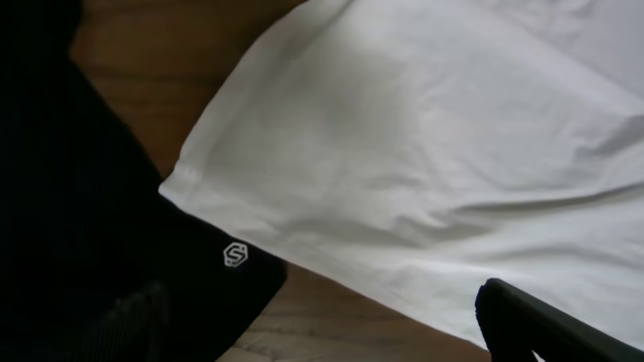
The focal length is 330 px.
Q: Which side border of the image, right or left, has less space between it and the black garment seen at (97,239)?
A: Left.
Q: If the small white logo seen at (235,252) switched sides relative to the gripper, would it end up on the camera's right?
A: Yes.
